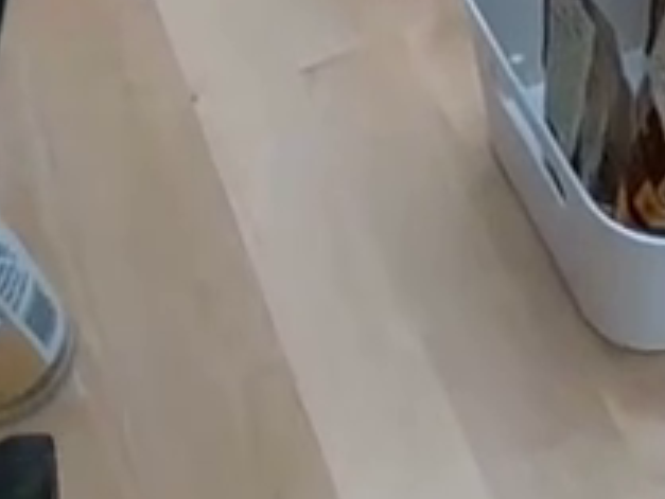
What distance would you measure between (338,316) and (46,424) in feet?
0.374

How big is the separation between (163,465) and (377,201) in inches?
5.12

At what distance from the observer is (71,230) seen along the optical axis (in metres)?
0.415

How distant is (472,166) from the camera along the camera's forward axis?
404 millimetres

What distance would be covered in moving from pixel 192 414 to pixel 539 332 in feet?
0.410

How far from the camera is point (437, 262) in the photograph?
383 millimetres

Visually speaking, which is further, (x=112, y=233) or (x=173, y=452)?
(x=112, y=233)

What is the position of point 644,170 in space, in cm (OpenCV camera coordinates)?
(10.0, -2.5, 33.9)

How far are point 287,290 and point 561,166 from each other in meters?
0.123

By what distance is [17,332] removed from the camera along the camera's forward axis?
0.339m

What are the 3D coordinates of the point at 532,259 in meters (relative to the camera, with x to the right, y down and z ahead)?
(0.072, 0.004, 0.378)

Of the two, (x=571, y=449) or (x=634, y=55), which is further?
(x=634, y=55)

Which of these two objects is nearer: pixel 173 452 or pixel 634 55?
pixel 173 452

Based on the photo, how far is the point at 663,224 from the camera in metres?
0.348

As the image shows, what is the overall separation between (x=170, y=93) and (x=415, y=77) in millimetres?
106

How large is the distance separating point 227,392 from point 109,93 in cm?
16.1

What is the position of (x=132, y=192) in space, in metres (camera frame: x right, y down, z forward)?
(-0.083, -0.023, 0.421)

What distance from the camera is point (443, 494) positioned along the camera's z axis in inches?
13.15

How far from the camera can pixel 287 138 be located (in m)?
0.425

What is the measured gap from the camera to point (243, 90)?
0.443 metres

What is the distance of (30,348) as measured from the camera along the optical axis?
0.347 metres
